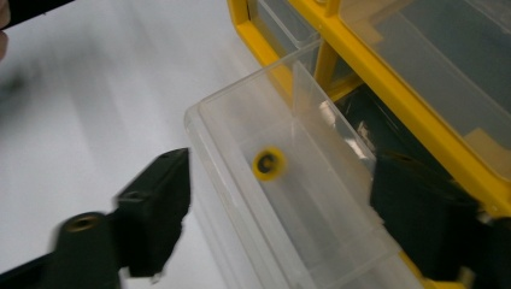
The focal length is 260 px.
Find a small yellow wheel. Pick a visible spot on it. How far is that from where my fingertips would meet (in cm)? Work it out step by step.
Where the fingertips would meet: at (275, 159), depth: about 11.2 cm
Small yellow wheel: at (269, 164), depth: about 24.1 cm
Forward = object depth - fingertip depth = 24.1 - 11.2 = 12.9 cm
Right of the fingertips: about 0.4 cm
Down from the fingertips: about 1.2 cm
Straight-line distance = sqrt(forward^2 + right^2 + down^2) = sqrt(12.9^2 + 0.4^2 + 1.2^2) = 13.0 cm
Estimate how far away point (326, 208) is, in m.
0.225
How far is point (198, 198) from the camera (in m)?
0.240
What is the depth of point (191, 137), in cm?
15.4
